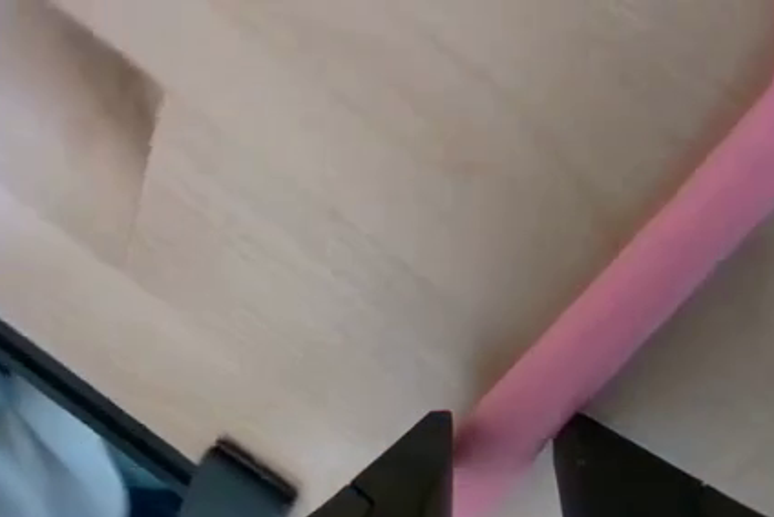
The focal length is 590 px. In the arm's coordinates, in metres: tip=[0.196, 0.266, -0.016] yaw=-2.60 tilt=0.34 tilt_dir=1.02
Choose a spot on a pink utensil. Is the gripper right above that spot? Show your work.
Pink utensil: pixel (718, 201)
Going straight down, the gripper lands at: (503, 432)
Gap right in the image ≈ 0.027 m
Gap up in the image ≈ 0.048 m
Image right, in the arm's axes = (cos(yaw), sin(yaw)) = (cos(-2.60), sin(-2.60)) = (-0.857, -0.516)
Image up, in the arm's axes = (-sin(yaw), cos(yaw)) = (0.516, -0.857)
Move = gap right · image right + gap up · image up = 0.027 · (-0.857, -0.516) + 0.048 · (0.516, -0.857) = (0.002, -0.055) m
Target = tip + move = (0.196, 0.266) + (0.002, -0.055) = (0.198, 0.211) m
Length of the move = √(0.002² + (-0.055)²) = 0.055 m
Lined up (within 0.02 m)? 0.055 ≥ 0.02, so no
